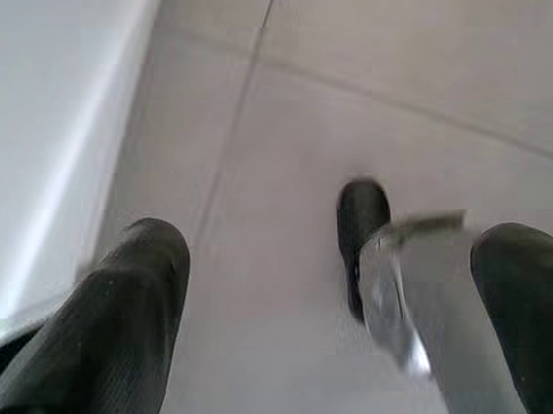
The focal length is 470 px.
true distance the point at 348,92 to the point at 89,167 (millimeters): 333
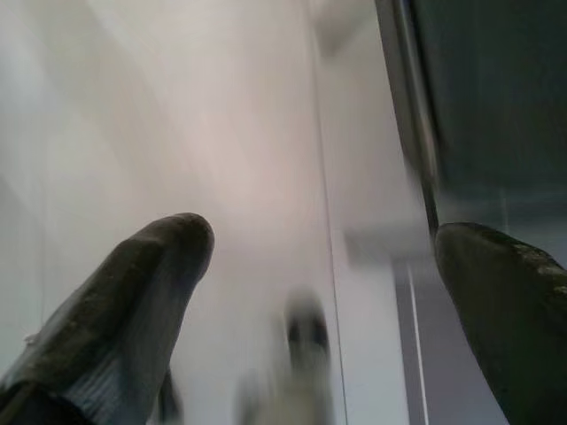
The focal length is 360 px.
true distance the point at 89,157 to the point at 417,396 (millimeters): 823
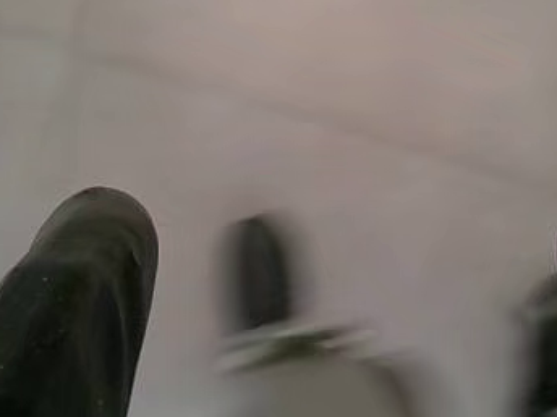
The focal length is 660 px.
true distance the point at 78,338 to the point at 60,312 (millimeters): 3
